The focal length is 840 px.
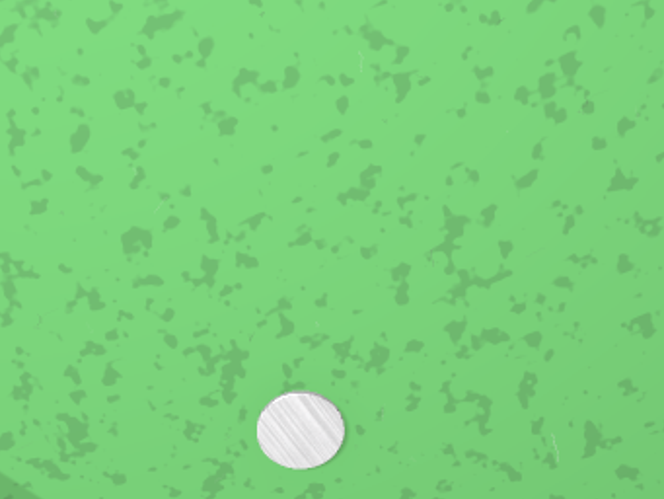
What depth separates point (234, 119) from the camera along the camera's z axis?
0.703 feet

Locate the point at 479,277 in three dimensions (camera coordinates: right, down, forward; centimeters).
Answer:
(4.1, 0.8, 23.3)

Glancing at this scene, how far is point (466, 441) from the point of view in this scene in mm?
251

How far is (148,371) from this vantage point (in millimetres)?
238

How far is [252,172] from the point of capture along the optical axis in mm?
219

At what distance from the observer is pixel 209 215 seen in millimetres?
223

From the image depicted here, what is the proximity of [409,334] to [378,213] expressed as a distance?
0.037m

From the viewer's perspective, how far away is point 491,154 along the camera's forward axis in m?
0.221

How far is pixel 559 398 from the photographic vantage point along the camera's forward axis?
0.812 ft

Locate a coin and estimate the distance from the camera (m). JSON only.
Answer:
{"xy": [300, 429], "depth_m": 0.245}

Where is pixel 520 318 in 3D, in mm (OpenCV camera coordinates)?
(53, 19, 238)

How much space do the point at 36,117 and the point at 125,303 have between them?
0.055 m

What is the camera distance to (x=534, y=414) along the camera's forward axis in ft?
0.816
